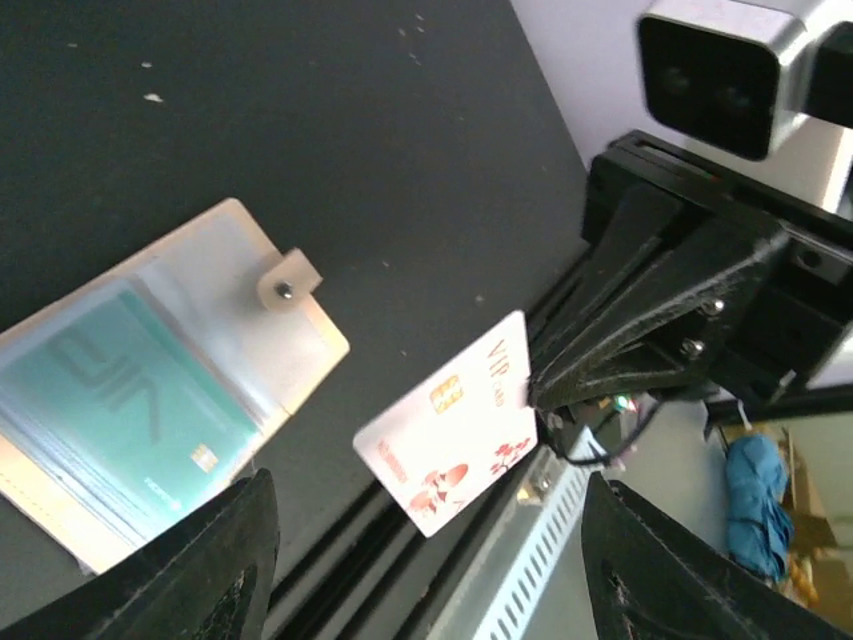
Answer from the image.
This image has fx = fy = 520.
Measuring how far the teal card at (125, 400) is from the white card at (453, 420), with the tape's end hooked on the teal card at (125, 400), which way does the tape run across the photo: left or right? right
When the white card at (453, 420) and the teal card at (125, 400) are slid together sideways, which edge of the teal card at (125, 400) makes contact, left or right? right
